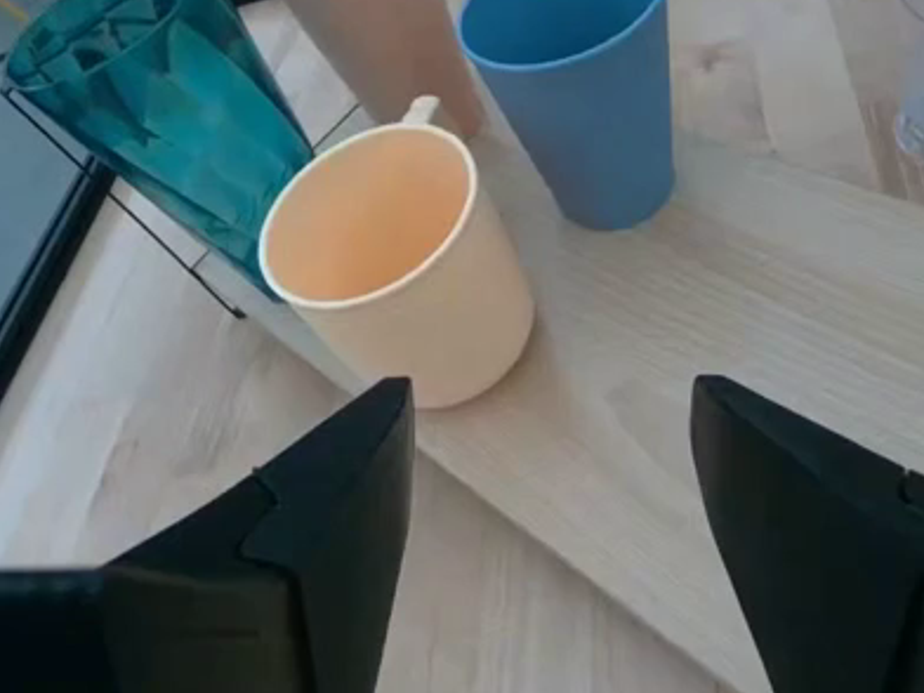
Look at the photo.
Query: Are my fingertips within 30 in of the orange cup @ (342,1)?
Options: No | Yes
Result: Yes
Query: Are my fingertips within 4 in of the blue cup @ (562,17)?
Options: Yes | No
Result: No
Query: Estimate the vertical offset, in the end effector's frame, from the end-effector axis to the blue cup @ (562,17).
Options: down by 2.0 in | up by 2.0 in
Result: up by 2.0 in
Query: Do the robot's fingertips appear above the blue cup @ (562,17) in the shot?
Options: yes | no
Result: no
